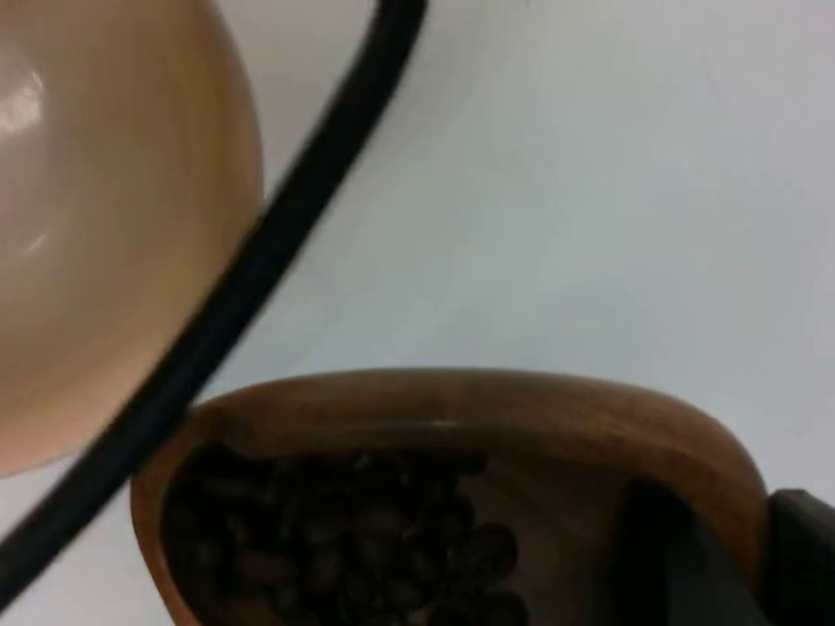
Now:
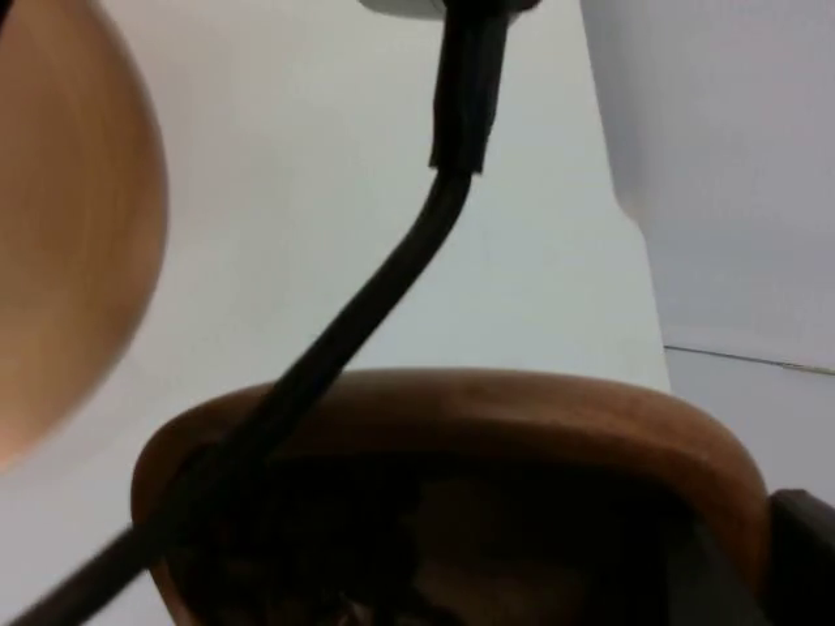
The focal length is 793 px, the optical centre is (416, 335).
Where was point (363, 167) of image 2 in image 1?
[529, 29]
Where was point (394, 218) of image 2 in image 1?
[575, 81]
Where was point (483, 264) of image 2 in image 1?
[695, 115]
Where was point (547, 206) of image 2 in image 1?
[775, 30]
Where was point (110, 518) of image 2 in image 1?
hidden
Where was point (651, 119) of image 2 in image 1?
out of view
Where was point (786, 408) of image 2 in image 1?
out of view
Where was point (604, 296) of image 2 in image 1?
out of view
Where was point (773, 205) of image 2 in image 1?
out of view
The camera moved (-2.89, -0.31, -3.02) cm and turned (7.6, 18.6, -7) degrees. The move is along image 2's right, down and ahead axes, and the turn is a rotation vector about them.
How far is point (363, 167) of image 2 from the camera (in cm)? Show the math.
Same point in image 1: (529, 29)
Lens distortion: small
Without the rotation = (529, 29) rotated by (-7.6, -18.6, 7) degrees = (299, 145)
Shift in x = 299 − 363 = -64 px
Pixels from centre = 299 − 416 = -117 px
Depth = (focal length × move right − pixels from centre × move ahead) / shift = (793 × (-2.89) − (-117) × (-3.02)) / (-64) = (-2291.77 − 353.34) / (-64) = -2645.11 / (-64) = 41.3 cm
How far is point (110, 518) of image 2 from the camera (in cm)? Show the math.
Same point in image 1: hidden, so can't triangulate
Depth by eye ≈ 32.7 cm
